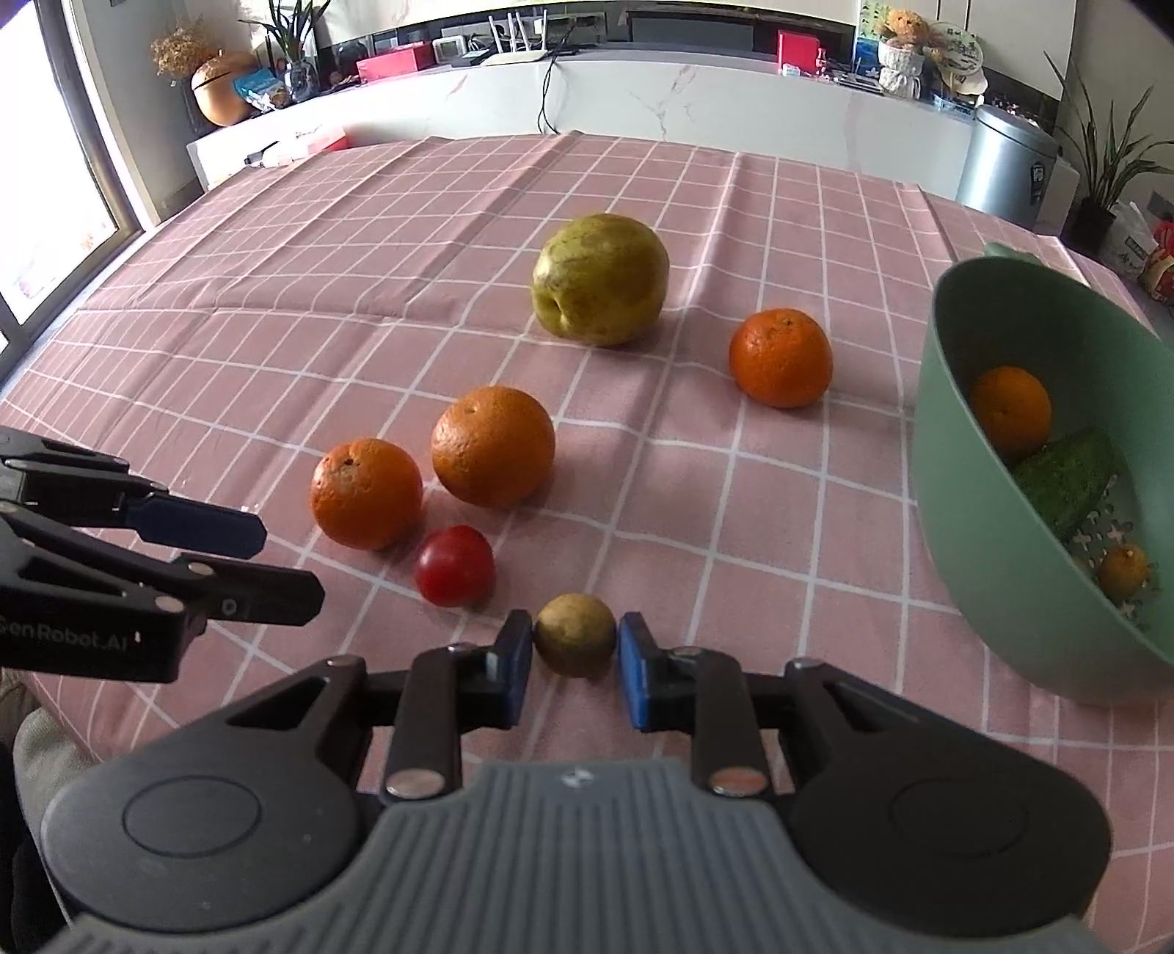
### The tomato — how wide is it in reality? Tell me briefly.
Best guess: 1.1 inches.

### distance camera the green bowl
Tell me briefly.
About 4.4 inches.

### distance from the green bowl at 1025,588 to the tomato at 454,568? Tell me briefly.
Best guess: 6.9 inches.

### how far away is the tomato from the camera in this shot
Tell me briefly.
I'd estimate 7.0 inches.

